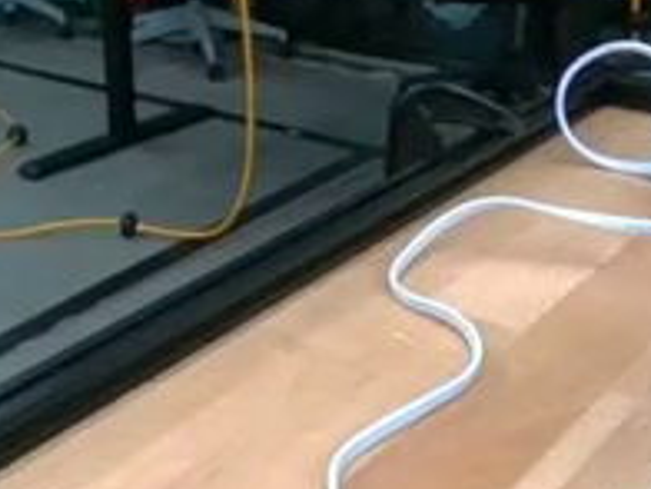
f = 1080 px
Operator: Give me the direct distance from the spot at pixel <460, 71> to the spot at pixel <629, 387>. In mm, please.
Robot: 3233
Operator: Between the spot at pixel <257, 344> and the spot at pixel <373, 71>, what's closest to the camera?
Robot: spot at pixel <257, 344>
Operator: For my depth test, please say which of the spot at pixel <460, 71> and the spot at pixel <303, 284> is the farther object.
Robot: spot at pixel <460, 71>
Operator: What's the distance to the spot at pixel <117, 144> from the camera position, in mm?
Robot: 3073
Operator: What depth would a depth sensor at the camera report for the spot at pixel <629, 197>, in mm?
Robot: 633
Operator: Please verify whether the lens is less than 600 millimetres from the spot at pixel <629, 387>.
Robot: Yes.
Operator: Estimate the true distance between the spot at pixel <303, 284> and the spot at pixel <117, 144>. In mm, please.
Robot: 2635
